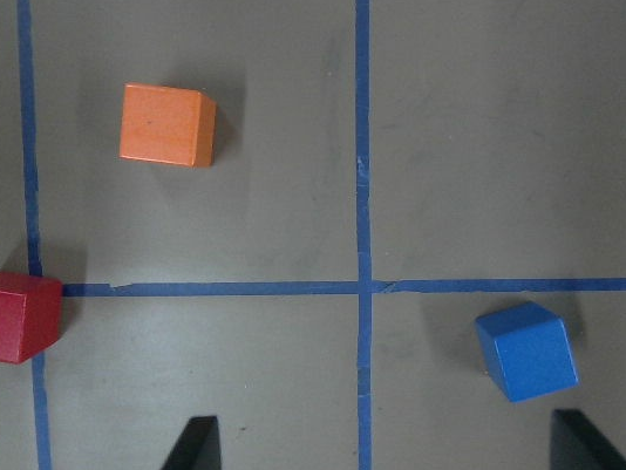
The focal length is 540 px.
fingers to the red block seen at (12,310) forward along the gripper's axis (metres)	0.192
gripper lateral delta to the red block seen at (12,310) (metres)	0.229 to the left
